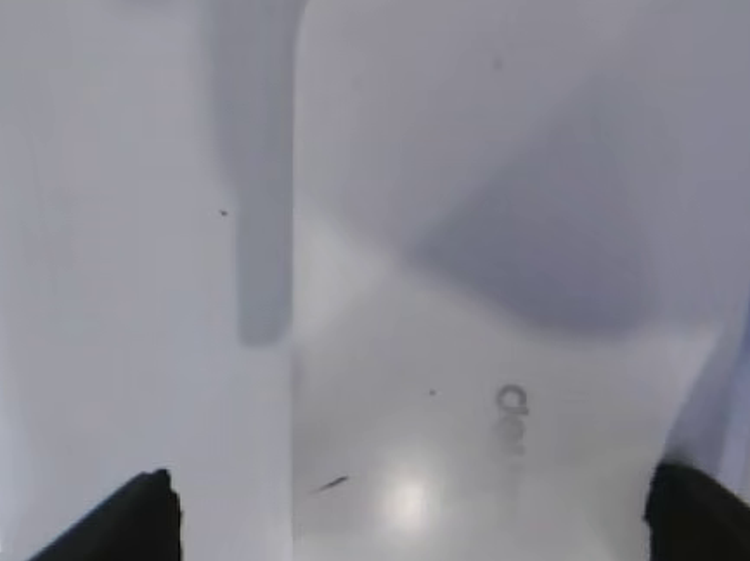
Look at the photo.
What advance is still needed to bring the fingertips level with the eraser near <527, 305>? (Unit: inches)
0.3 inches.

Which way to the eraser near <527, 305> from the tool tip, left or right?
Right.

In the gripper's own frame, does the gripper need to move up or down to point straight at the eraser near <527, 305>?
Up.

